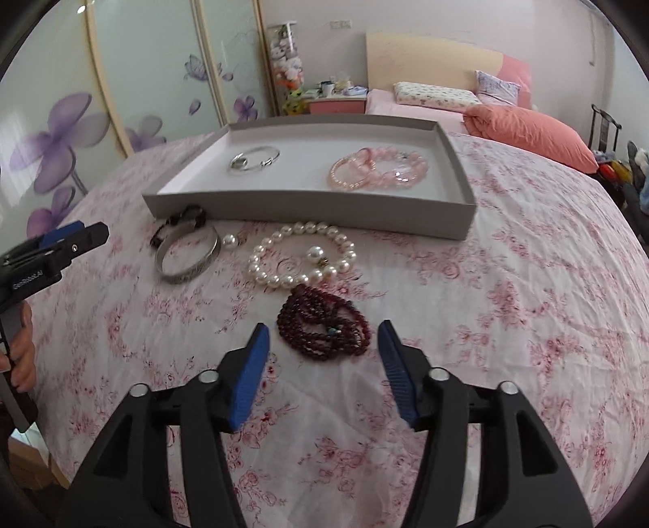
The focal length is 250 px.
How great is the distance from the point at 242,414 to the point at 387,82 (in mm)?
2257

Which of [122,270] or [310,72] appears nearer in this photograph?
[122,270]

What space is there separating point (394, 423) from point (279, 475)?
6.3 cm

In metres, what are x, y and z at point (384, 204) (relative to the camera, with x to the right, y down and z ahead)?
(0.042, -0.041, 0.167)

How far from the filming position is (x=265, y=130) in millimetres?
342

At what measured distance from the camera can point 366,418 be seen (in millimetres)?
106

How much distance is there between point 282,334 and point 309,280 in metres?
0.04

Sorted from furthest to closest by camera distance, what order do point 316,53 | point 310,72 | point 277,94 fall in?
point 277,94, point 310,72, point 316,53

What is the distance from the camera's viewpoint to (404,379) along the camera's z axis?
7.8cm

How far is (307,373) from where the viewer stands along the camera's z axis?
0.12 m

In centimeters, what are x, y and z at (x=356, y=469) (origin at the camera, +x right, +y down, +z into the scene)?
(1.5, 9.8, 8.9)

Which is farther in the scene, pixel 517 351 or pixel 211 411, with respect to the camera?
pixel 517 351

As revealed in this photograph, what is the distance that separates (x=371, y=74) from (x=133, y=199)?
206.9 cm

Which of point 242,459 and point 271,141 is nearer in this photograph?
point 242,459

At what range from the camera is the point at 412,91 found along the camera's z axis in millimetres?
1374

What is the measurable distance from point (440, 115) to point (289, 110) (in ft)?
4.18

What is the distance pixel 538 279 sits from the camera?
5.62 inches

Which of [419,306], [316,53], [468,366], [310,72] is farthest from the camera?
[310,72]

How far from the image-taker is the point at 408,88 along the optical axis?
1.42 m

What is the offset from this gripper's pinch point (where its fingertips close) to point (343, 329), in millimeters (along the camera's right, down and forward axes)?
(9, 0, 7)

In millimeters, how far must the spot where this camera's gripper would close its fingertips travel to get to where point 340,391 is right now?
32

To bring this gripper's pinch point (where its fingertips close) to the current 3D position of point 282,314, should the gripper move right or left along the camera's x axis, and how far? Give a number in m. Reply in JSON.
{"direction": "left", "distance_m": 0.026}

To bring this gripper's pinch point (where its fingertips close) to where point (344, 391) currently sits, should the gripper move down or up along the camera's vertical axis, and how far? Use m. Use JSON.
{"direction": "down", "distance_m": 0.029}

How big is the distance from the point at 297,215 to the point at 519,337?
0.18 meters

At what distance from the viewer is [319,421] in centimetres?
10.7

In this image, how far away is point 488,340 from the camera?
12.2 centimetres

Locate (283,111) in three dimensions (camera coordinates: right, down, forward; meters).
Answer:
(-0.363, -1.351, 1.907)
